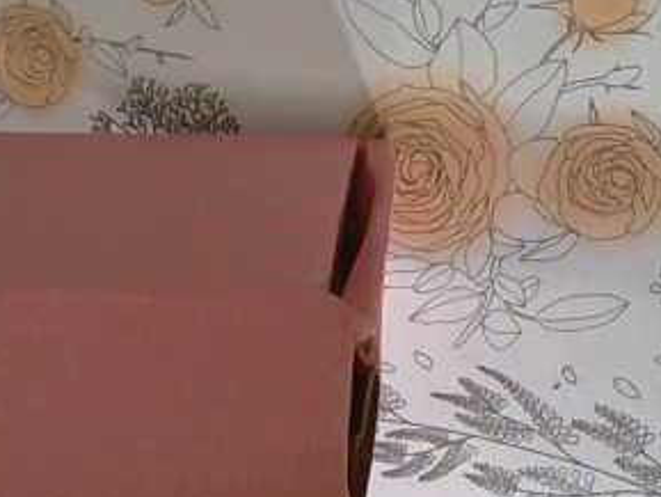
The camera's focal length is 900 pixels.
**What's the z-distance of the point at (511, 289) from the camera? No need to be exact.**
208 mm.

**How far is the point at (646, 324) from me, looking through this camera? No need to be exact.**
201 mm.

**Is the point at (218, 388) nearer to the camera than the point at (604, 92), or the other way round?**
The point at (218, 388).

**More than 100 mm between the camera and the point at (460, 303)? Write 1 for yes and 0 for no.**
1

